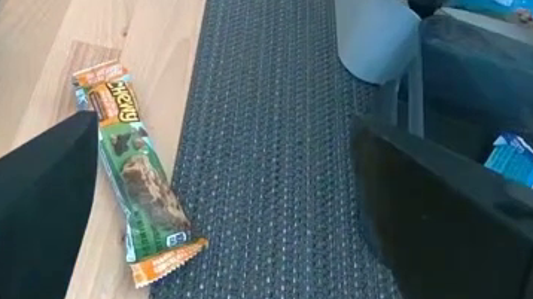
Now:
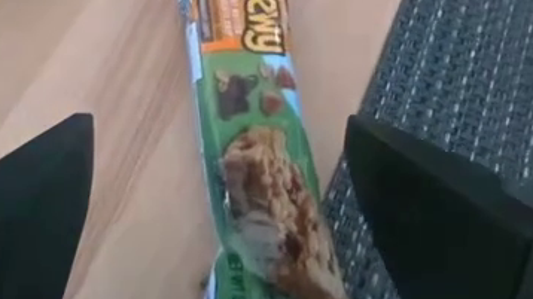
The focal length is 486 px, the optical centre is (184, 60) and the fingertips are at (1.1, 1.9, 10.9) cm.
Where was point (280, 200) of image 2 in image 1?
[151, 185]
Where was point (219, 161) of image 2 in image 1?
[120, 174]
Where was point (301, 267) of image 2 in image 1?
[165, 210]
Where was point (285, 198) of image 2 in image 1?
[153, 184]
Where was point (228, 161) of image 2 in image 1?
[124, 173]
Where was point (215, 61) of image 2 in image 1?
[107, 130]
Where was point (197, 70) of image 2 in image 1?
[99, 136]
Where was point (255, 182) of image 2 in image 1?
[139, 179]
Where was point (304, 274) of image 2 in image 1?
[167, 212]
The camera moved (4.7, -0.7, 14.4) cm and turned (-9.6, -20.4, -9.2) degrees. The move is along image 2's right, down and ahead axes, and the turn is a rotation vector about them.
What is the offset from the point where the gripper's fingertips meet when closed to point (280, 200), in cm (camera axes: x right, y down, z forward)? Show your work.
Same point in image 1: (151, 185)
Lens distortion: small
Corrected for the turn = (151, 185) rotated by (9.6, 20.4, 9.2) degrees = (313, 110)
Parallax in y = 110 − 200 = -90 px
Pixels from centre = 110 − 60 = 50 px
Depth = (focal length × move down − pixels from centre × move ahead) ÷ parallax = (486 × (-0.7) − 50 × 14.4) ÷ (-90) = (-340.2 − 720) ÷ (-90) = -1060.2 ÷ (-90) = 11.8 cm
Right of the camera = (x − centre x) × depth ÷ focal length = (280 − 184) × 11.8 ÷ 486 = 2.3 cm
Down from the camera = (y − centre y) × depth ÷ focal length = (200 − 60) × 11.8 ÷ 486 = 3.4 cm
Offset = (right, down, depth) − fingertips = (2.3, 3.4, 11.8) − (1.1, 1.9, 10.9) = (1.2, 1.5, 0.9) cm
Would closing now pinch that exact spot? maybe
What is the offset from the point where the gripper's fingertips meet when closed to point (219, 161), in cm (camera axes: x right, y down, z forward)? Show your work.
Same point in image 1: (120, 174)
Lens distortion: small
Corrected for the turn = (120, 174) rotated by (9.6, 20.4, 9.2) degrees = (284, 93)
Parallax in y = 93 − 161 = -68 px
Pixels from centre = 93 − 60 = 33 px
Depth = (focal length × move down − pixels from centre × move ahead) ÷ parallax = (486 × (-0.7) − 33 × 14.4) ÷ (-68) = (-340.2 − 475.2) ÷ (-68) = -815.4 ÷ (-68) = 12.0 cm
Right of the camera = (x − centre x) × depth ÷ focal length = (219 − 184) × 12.0 ÷ 486 = 0.9 cm
Down from the camera = (y − centre y) × depth ÷ focal length = (161 − 60) × 12.0 ÷ 486 = 2.5 cm
Offset = (right, down, depth) − fingertips = (0.9, 2.5, 12.0) − (1.1, 1.9, 10.9) = (-0.2, 0.6, 1.1) cm
Would closing now pinch that exact spot? maybe
